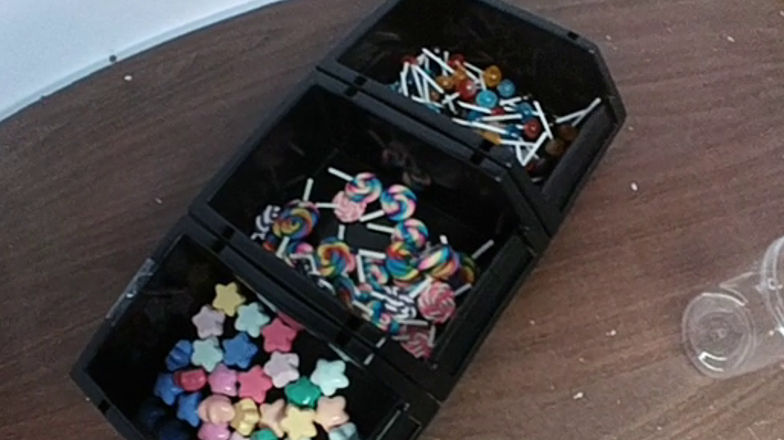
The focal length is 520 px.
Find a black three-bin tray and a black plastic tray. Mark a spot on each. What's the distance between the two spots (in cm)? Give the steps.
Black three-bin tray: at (343, 127), depth ≈ 33.4 cm
Black plastic tray: at (553, 66), depth ≈ 33.2 cm
Difference in the image plane ≈ 15.3 cm
Depth difference = 33.4 - 33.2 = 0.2 cm
Distance = sqrt(difference in the image plane^2 + depth difference^2) = sqrt(15.3^2 + 0.2^2) = 15.3 cm
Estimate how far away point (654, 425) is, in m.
0.302
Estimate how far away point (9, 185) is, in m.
0.391
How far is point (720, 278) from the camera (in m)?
0.330
